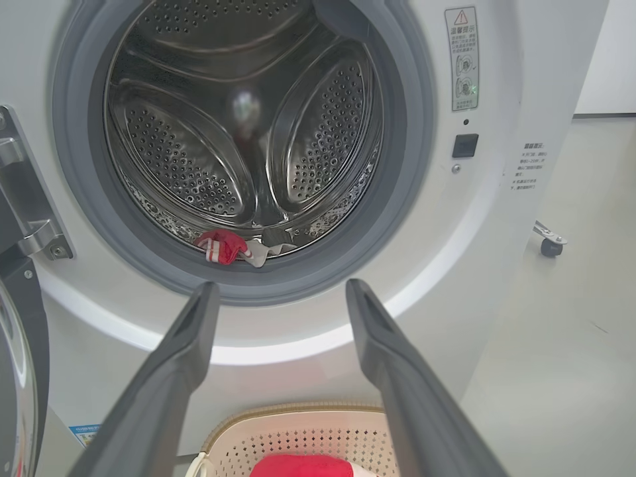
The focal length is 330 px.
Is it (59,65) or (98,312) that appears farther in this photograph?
(98,312)

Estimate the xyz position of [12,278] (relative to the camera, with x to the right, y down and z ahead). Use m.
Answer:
(-0.227, 0.031, 0.211)

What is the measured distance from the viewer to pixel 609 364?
677mm

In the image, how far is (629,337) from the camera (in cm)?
74.1

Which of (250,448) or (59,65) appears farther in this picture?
(250,448)

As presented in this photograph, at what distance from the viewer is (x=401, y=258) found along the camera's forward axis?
36.1 centimetres

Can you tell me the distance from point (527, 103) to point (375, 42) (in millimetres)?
136

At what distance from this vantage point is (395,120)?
0.29m

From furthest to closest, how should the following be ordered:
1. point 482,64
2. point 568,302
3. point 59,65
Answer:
point 568,302 → point 482,64 → point 59,65

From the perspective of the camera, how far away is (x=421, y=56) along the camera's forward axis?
259 millimetres

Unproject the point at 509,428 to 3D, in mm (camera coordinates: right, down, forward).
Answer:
(304, 304, 553)

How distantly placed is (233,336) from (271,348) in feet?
0.16

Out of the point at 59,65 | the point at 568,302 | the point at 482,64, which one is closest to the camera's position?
the point at 59,65

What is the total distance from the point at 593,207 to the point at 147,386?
1.65 m

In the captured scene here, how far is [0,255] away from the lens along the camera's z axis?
0.20 meters

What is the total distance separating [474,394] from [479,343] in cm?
22.8

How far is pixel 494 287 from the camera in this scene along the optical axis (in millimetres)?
388

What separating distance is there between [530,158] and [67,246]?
1.400 ft

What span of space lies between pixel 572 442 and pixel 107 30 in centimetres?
78.3

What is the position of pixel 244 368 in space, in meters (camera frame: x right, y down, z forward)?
(-0.086, 0.152, 0.372)

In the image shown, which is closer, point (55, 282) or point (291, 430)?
point (55, 282)

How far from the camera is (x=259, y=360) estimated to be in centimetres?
37.4

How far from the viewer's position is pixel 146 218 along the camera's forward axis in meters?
0.32
